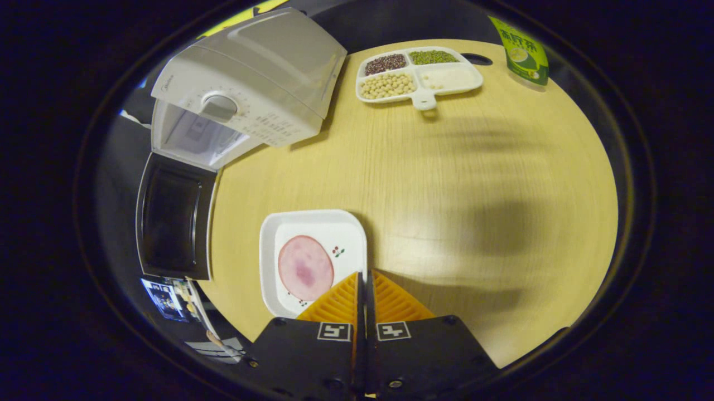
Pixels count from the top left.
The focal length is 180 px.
> Between the surface at [372, 99] and the surface at [323, 137], which is at greater depth?
[a] the surface at [372, 99] [b] the surface at [323, 137]
[b] the surface at [323, 137]
> How far into the scene is the surface at [420, 113], counting from the camera?
[a] 23cm [b] 16cm
[b] 16cm
> Which object has the greater depth, the surface at [240, 288] or the surface at [392, 243]?
[a] the surface at [392, 243] [b] the surface at [240, 288]
[b] the surface at [240, 288]
> Please report the distance between the lens and the surface at [206, 268].
[a] 38cm [b] 78cm
[a] 38cm
